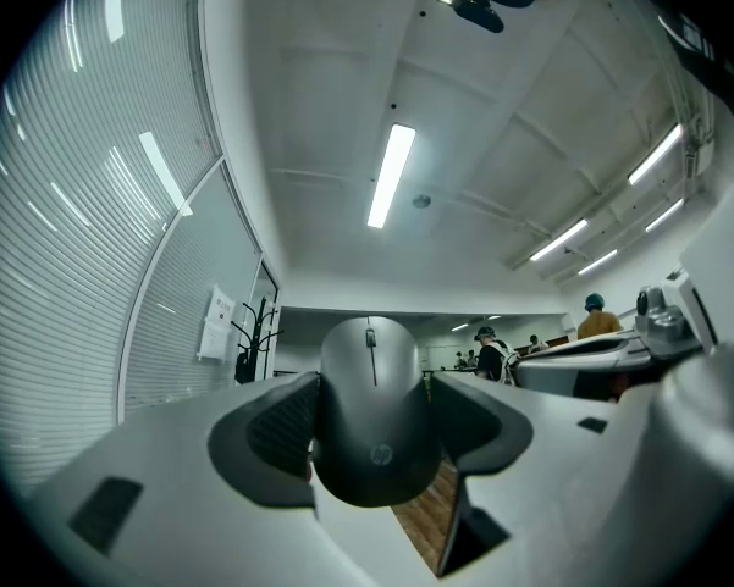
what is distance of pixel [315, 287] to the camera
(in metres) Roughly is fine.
2.88 m
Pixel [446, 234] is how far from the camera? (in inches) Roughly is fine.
134 in
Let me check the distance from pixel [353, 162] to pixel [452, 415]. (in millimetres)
2673 mm
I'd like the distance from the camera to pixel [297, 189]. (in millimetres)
2389 mm
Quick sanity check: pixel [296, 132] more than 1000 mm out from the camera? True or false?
true
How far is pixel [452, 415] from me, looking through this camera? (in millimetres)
71 mm
